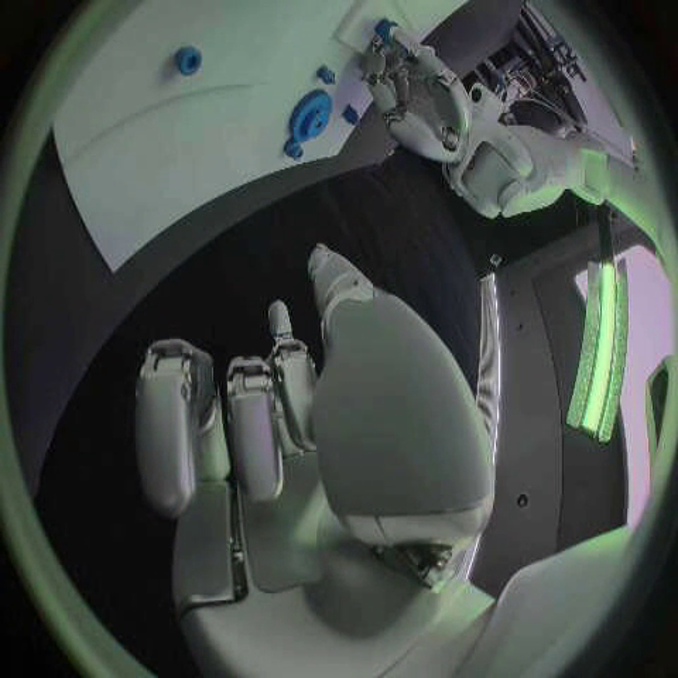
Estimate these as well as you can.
[request] what is distance of the spot at (324,170) to the camera
Report lengths in m. No need to be exact.
[reply] About 0.35 meters
[request] Estimate the distance that separates the spot at (298,153) and the spot at (490,278). Report lengths in m. No need to be exact.
[reply] About 2.76 meters
[request] How far off is the spot at (298,153) from whoever took this picture? Report lengths in m. No need to be exact.
[reply] About 0.20 meters
[request] ok so the spot at (490,278) and the spot at (407,252), which one is further away from the camera in this shot
[reply] The spot at (490,278)
[request] What depth does the camera see the spot at (401,242) at? Report lengths in m. No need to be exact.
[reply] About 1.05 meters
[request] Looking at this photo, what's the depth of the spot at (239,205)? Report lengths in m. No need to be exact.
[reply] About 0.23 meters
